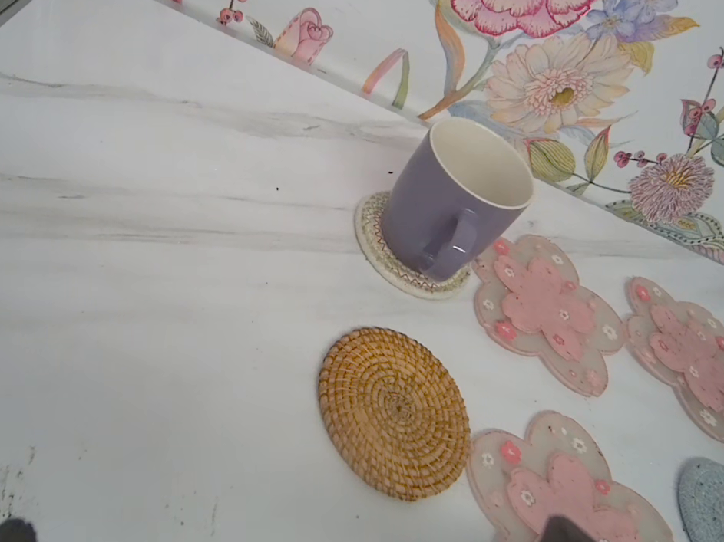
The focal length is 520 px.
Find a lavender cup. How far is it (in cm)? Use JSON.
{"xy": [481, 206], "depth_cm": 34.2}
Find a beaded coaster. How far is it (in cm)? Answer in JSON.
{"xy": [414, 283], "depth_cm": 40.6}
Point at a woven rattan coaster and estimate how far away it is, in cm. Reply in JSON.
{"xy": [395, 414], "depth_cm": 33.2}
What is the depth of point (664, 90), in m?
0.535
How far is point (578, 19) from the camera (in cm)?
50.6
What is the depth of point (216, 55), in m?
0.501
